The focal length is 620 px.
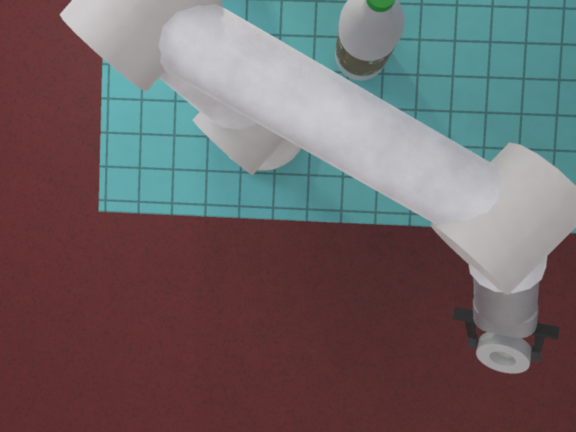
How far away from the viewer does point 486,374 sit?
1.58 meters

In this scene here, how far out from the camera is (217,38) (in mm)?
553

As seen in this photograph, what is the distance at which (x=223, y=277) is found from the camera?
1594 millimetres

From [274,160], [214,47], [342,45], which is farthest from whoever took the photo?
[274,160]

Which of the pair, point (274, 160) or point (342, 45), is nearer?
point (342, 45)

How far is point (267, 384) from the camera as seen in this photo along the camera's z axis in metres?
1.60

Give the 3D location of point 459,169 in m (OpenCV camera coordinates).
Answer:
(0.158, -0.043, 0.575)

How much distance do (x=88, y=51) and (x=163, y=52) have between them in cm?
112.1

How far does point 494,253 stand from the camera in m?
0.57

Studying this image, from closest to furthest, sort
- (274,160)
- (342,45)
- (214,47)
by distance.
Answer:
1. (214,47)
2. (342,45)
3. (274,160)

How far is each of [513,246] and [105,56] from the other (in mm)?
401

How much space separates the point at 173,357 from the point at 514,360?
3.359 ft

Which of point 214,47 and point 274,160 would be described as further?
point 274,160

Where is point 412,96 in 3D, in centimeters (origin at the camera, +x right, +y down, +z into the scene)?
(18.3, -17.5, 91.4)

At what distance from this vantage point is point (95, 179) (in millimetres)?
1596

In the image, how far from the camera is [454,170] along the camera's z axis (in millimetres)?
573

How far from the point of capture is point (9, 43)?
5.206 ft

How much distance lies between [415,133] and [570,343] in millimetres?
1216

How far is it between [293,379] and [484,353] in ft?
2.88

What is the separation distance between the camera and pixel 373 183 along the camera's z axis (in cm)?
59.5

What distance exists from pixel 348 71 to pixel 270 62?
34.0 centimetres

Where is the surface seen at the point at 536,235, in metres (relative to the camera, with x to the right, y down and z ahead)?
(0.228, 0.017, 0.571)

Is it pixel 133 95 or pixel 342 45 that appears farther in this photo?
pixel 133 95
